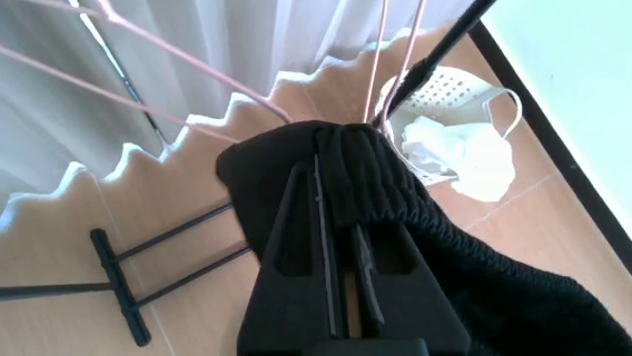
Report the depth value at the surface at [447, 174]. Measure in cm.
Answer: 113.9
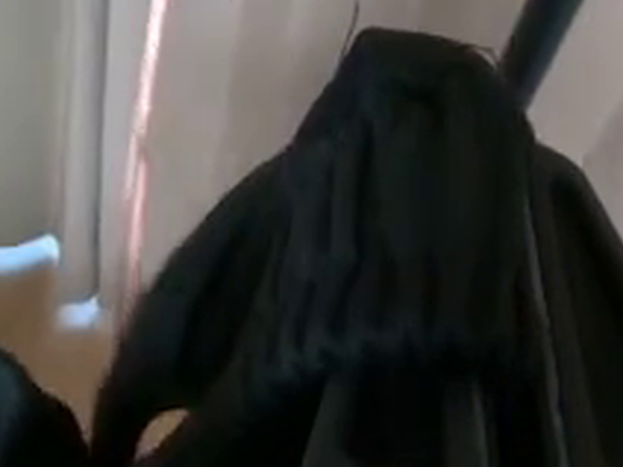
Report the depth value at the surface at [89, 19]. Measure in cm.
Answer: 100.5
